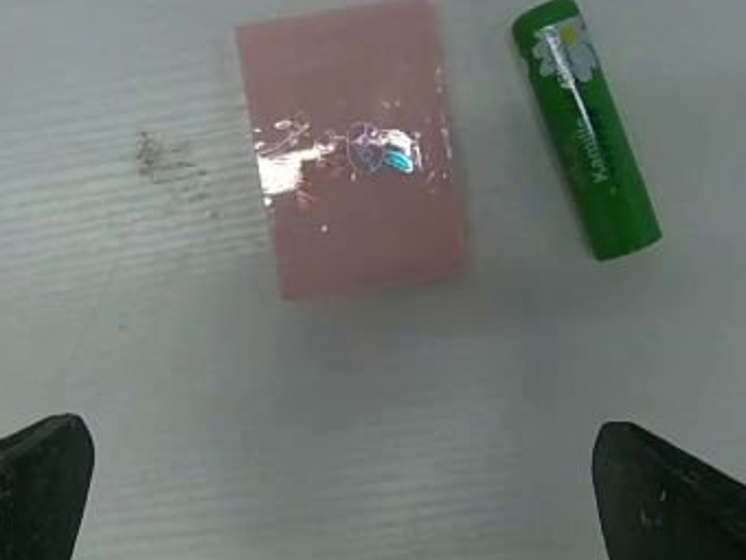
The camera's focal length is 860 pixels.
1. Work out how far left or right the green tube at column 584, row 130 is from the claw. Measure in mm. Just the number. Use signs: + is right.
60
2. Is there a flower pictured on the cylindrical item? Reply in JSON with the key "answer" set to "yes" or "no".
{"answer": "yes"}
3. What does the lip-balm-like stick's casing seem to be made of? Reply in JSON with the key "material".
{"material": "plastic"}
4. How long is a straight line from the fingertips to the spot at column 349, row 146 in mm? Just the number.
103
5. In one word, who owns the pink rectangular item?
Unknown
